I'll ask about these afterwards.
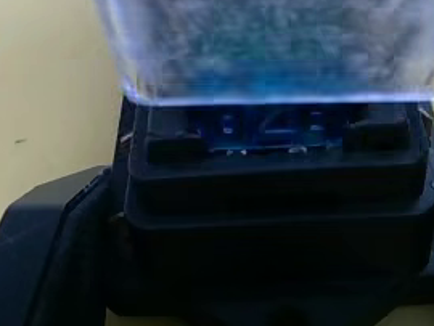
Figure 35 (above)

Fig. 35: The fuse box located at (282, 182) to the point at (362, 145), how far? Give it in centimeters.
1.1 cm
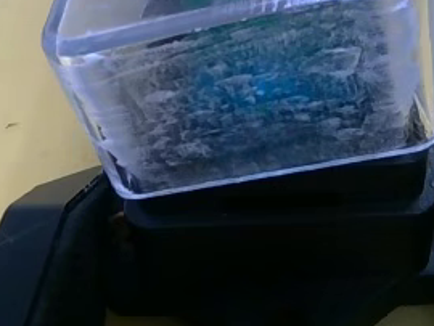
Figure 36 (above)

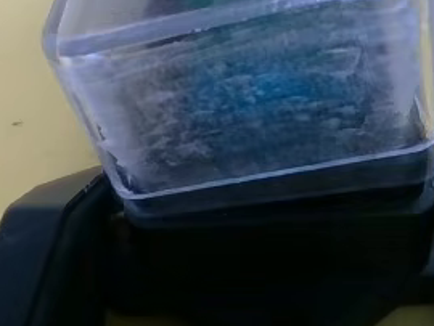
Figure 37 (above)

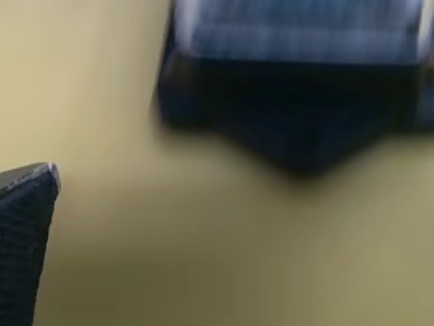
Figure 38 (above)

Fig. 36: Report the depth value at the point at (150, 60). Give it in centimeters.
6.4 cm
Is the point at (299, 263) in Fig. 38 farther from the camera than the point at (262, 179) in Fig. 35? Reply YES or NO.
YES
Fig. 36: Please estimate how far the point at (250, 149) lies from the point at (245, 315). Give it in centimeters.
2.1 cm
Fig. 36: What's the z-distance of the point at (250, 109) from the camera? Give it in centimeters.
6.8 cm
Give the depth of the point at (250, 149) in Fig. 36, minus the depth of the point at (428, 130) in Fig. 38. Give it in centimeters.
-4.2 cm
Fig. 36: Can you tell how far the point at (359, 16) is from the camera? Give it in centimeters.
6.1 cm
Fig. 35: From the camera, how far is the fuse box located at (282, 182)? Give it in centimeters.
7.5 cm
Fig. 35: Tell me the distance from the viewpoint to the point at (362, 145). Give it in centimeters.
7.5 cm
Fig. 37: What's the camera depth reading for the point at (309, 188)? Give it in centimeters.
7.4 cm
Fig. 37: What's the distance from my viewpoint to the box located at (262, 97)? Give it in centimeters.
6.7 cm
